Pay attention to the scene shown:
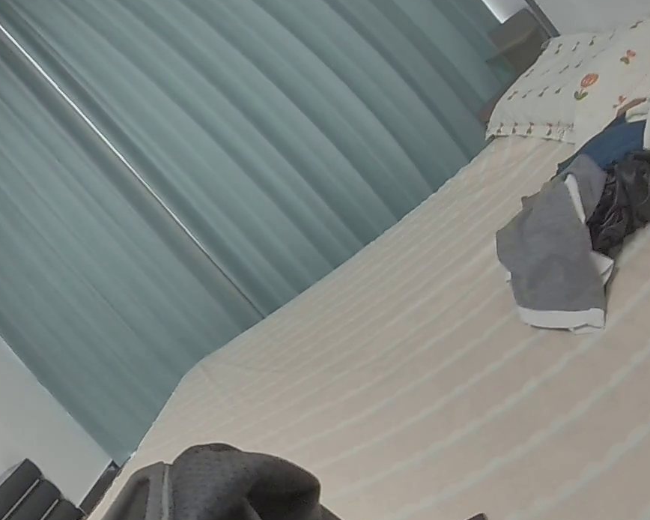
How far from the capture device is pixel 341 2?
1546 mm

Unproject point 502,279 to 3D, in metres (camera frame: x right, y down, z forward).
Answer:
(0.326, 0.034, 0.735)

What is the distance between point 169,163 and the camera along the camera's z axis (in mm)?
1723

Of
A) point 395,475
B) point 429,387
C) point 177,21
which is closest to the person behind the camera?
point 395,475

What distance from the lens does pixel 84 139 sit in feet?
5.480

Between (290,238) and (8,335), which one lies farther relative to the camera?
(8,335)

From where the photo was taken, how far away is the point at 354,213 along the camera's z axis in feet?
5.942

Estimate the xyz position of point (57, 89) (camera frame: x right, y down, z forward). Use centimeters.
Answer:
(-130.7, -92.3, 157.6)

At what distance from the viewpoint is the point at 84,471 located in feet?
6.820

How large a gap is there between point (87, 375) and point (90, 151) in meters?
1.445

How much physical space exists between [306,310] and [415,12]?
1.315 meters

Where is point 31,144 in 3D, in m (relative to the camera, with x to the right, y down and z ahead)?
(-1.551, -0.668, 1.657)

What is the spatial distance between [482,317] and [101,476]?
2.716m

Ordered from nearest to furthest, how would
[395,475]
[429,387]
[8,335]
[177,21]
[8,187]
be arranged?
[395,475] → [429,387] → [177,21] → [8,187] → [8,335]

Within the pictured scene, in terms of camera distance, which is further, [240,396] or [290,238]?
[290,238]

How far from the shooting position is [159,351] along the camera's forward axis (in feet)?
6.684

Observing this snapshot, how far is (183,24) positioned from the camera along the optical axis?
5.031ft

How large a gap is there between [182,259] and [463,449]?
166.5 cm

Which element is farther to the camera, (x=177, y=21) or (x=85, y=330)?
(x=85, y=330)

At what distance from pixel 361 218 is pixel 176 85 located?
103.9 cm

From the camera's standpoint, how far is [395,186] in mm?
1778

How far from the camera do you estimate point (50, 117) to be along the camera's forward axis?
1.620 meters

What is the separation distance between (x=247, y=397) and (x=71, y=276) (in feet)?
5.040
